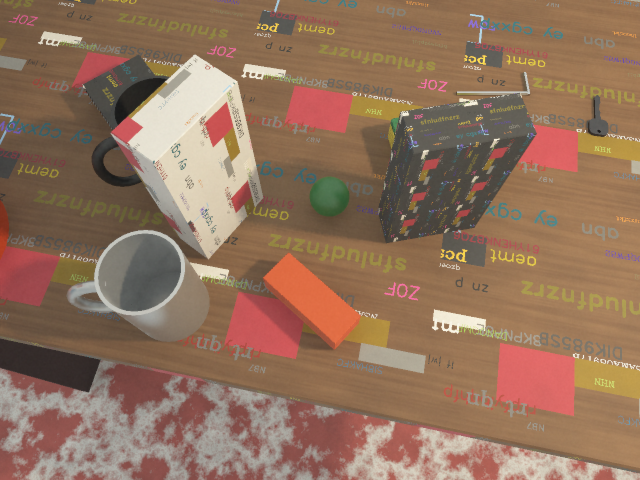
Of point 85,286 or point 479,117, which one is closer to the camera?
point 479,117

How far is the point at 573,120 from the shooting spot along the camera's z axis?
57.8 centimetres

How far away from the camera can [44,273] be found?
510 mm

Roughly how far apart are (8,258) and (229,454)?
931 mm

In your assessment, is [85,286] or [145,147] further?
[85,286]

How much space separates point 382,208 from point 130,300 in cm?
25.1

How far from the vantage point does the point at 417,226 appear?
49.5cm

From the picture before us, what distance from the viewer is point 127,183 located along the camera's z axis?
513mm

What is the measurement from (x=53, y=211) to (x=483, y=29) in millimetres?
529

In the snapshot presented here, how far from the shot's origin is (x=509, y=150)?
0.390 metres

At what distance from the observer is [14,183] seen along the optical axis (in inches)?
21.60

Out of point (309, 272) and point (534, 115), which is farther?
point (534, 115)

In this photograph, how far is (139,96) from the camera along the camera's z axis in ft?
1.568

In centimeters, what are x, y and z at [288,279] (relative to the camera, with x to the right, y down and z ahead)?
(-2.9, 3.6, 47.7)

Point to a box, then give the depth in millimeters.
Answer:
(194, 154), 382 millimeters

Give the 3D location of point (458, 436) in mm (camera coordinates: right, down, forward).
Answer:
(346, 491, 1304)

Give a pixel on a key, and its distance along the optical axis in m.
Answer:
(597,121), 0.573 m

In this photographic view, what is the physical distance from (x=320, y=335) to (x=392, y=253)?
0.110 meters

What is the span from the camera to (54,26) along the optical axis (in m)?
0.632
